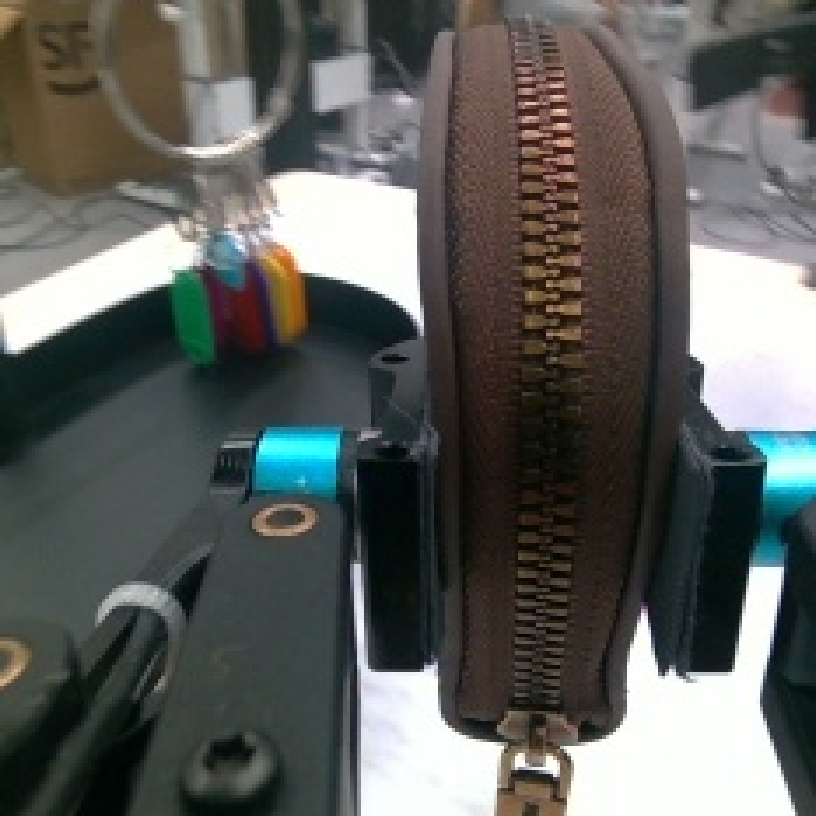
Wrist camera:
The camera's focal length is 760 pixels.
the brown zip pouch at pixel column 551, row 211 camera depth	0.079 m.
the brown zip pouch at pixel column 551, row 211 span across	0.027 m.
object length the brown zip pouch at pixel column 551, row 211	0.087 m.
